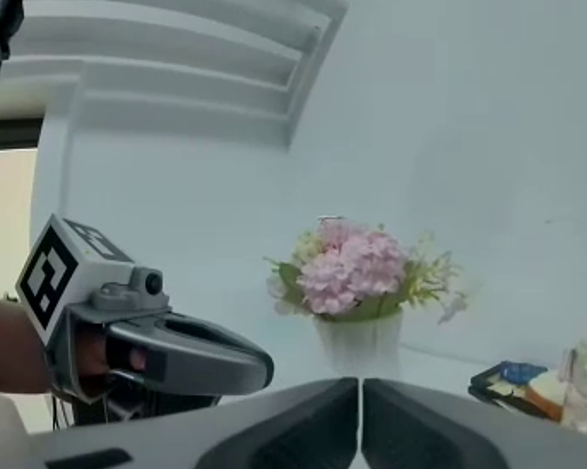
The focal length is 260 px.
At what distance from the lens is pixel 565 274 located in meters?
0.30

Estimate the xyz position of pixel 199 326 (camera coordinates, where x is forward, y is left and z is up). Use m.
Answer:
(0.204, 0.078, -0.072)

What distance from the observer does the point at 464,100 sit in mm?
475

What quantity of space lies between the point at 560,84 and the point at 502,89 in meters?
0.12

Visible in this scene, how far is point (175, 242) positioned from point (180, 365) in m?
0.95

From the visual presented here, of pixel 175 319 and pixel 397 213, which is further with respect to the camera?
pixel 397 213

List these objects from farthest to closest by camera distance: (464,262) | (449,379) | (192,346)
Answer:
1. (464,262)
2. (449,379)
3. (192,346)

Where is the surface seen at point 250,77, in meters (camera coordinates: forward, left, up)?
(1.247, 0.241, 0.787)

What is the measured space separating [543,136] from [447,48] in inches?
13.42

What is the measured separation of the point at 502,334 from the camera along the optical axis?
400mm

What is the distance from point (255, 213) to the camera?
1.18 m

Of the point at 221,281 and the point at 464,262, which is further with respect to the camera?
the point at 221,281

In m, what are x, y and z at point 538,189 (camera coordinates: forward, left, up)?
(0.345, -0.446, 0.098)

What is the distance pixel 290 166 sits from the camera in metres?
1.26

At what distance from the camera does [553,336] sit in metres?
0.30

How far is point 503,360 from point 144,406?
0.61m

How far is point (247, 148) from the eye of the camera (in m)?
1.20

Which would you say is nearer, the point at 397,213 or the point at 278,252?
the point at 397,213

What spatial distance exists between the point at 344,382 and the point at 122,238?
3.470ft

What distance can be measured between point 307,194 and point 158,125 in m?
0.69

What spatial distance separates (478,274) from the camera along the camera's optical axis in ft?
1.50

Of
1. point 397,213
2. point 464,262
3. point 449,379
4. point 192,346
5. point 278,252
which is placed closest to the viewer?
point 192,346

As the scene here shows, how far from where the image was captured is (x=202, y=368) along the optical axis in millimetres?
147
